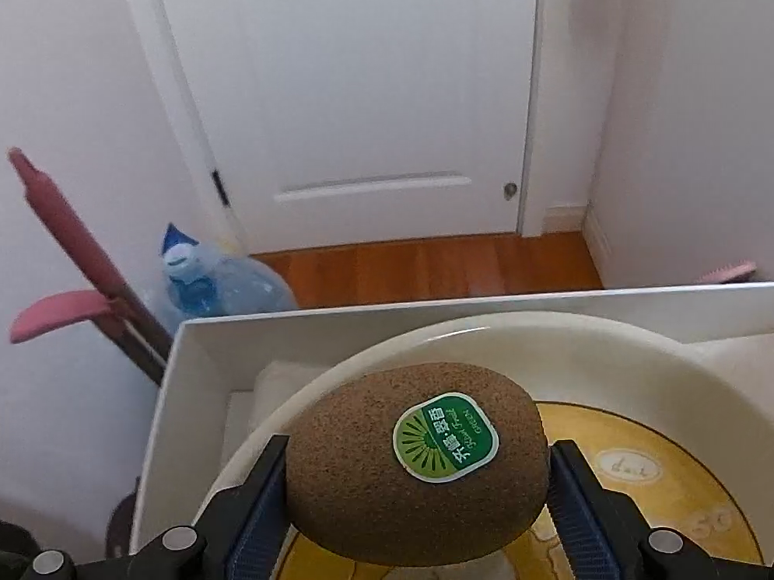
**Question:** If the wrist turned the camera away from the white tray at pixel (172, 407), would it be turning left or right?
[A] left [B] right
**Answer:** B

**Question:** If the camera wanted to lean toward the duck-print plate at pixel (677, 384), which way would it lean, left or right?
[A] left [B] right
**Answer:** B

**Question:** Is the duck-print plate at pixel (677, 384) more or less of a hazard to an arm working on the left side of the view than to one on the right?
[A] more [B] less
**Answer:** B

